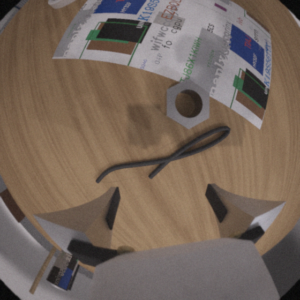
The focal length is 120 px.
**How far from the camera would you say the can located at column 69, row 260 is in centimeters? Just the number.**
15.4

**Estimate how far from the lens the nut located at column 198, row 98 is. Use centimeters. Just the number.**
10.0

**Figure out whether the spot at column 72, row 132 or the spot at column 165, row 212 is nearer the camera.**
spot at column 72, row 132

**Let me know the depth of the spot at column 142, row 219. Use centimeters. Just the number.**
15.8

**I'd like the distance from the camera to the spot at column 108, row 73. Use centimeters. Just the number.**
10.5

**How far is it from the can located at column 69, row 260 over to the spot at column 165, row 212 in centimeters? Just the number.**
26.5

